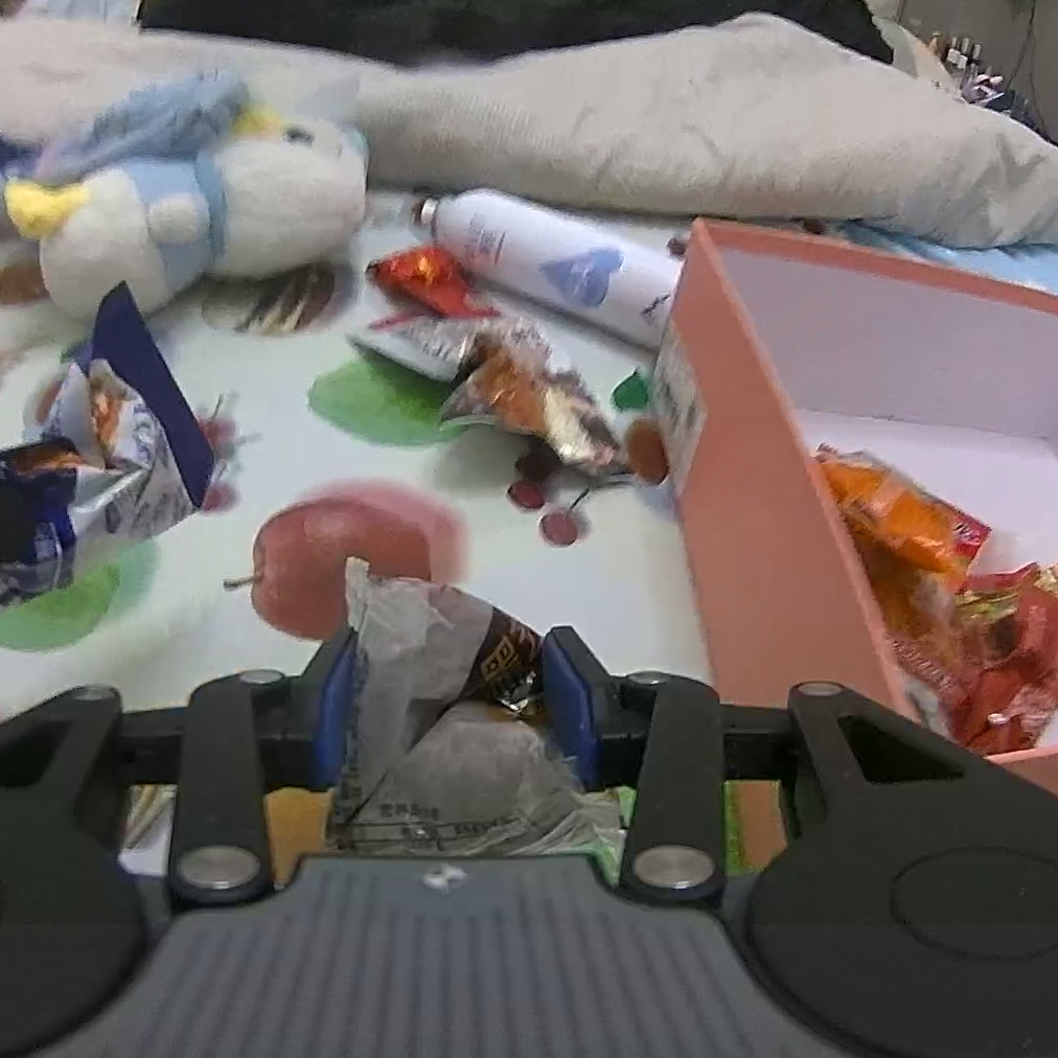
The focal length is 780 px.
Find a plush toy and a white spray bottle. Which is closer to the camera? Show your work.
Plush toy: pixel (197, 221), depth ≈ 42.7 cm
White spray bottle: pixel (552, 260), depth ≈ 48.0 cm
Comparison: 42.7 < 48.0
Closer: plush toy
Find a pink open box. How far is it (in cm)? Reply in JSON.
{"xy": [771, 482], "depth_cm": 26.9}
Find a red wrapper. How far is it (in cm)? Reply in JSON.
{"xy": [421, 273], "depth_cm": 50.3}
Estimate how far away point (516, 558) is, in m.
0.36
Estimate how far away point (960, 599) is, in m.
0.32
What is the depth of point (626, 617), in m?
0.34
